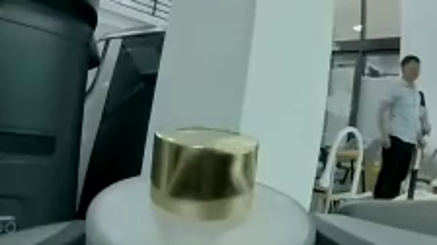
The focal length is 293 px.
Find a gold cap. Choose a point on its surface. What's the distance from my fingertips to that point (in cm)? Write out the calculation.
Where the fingertips would meet: at (223, 216), depth ~ 11.0 cm
Gold cap: at (205, 170), depth ~ 6.8 cm
Ahead = object depth - fingertip depth = 6.8 - 11.0 = -4.2 cm
Right of the fingertips ~ -0.7 cm
Down from the fingertips ~ -3.2 cm
Distance = sqrt(ahead**2 + right**2 + down**2) = sqrt((-4.2)**2 + (-0.7)**2 + (-3.2)**2) = 5.3 cm
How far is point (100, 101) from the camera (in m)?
0.98
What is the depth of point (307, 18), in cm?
45.7
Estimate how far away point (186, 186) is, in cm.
6.9
